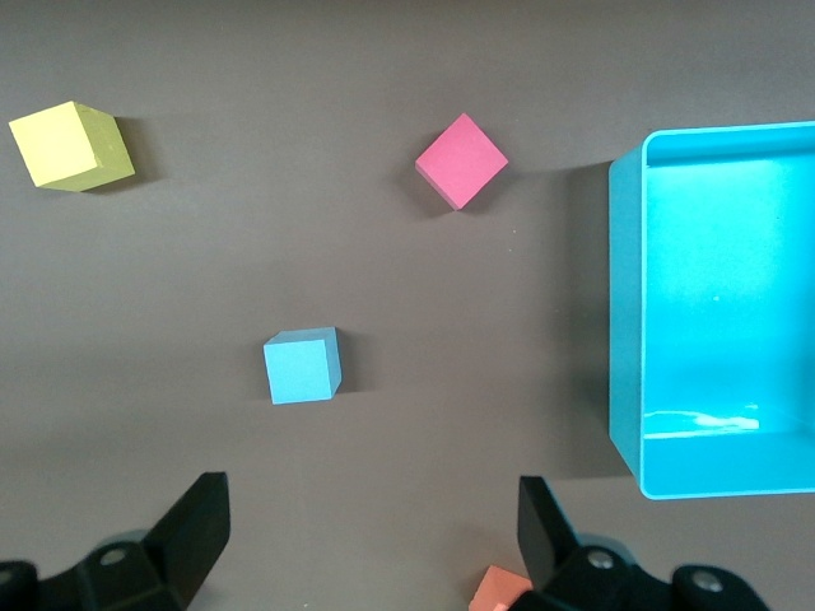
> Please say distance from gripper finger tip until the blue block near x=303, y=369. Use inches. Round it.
12 in
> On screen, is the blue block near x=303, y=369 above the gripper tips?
yes
